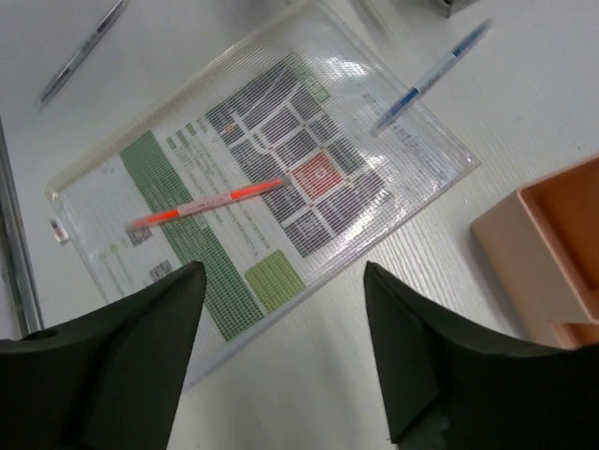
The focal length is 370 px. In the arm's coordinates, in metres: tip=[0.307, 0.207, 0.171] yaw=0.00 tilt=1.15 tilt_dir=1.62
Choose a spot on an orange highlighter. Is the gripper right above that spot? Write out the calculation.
Orange highlighter: at (202, 205)
Going straight down, the gripper lands at: (313, 298)
Gap right in the picture ≈ -0.095 m
Gap up in the picture ≈ 0.078 m
Picture right, in the arm's axes = (cos(yaw), sin(yaw)) = (cos(0.00), sin(0.00)) = (1.000, 0.000)
Picture up, in the arm's axes = (-sin(yaw), cos(yaw)) = (0.000, 1.000)
Move = gap right · picture right + gap up · picture up = -0.095 · (1.000, 0.000) + 0.078 · (0.000, 1.000) = (-0.095, 0.078) m
Target = tip + move = (0.307, 0.207) + (-0.095, 0.078) = (0.212, 0.285) m
Length of the move = √((-0.095)² + 0.078²) = 0.123 m
Lined up (within 0.02 m)? 0.123 ≥ 0.02, so no
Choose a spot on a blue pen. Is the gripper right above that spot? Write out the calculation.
Blue pen: at (442, 67)
Going straight down, the gripper lands at: (313, 298)
Gap right in the picture ≈ 0.115 m
Gap up in the picture ≈ 0.198 m
Picture right, in the arm's axes = (cos(yaw), sin(yaw)) = (cos(0.00), sin(0.00)) = (1.000, 0.000)
Picture up, in the arm's axes = (-sin(yaw), cos(yaw)) = (0.000, 1.000)
Move = gap right · picture right + gap up · picture up = 0.115 · (1.000, 0.000) + 0.198 · (0.000, 1.000) = (0.115, 0.198) m
Target = tip + move = (0.307, 0.207) + (0.115, 0.198) = (0.422, 0.405) m
Length of the move = √(0.115² + 0.198²) = 0.229 m
Lined up (within 0.02 m)? 0.229 ≥ 0.02, so no
